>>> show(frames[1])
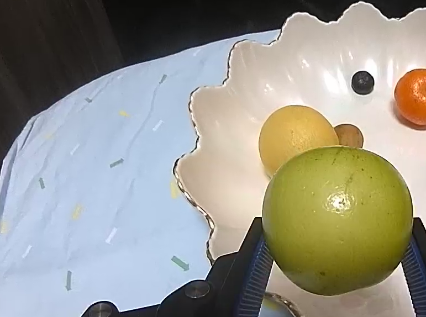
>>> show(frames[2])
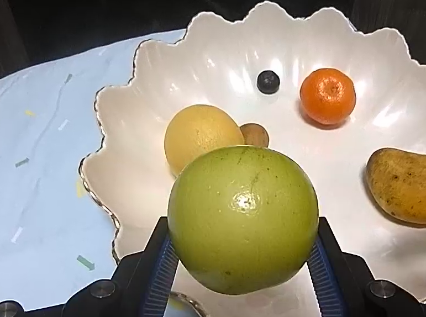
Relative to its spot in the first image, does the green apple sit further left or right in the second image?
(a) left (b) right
a
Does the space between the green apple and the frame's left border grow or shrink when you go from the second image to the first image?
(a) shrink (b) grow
b
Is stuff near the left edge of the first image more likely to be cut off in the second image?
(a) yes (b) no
a
